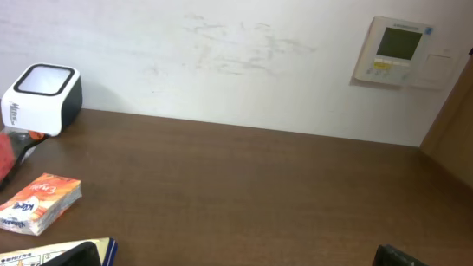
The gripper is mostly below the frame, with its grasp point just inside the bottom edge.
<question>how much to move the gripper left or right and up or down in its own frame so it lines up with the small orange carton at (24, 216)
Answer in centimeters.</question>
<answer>21.4 centimeters left / 10.2 centimeters down.</answer>
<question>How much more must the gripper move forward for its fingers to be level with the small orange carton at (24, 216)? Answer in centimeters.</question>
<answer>15.7 centimeters.</answer>
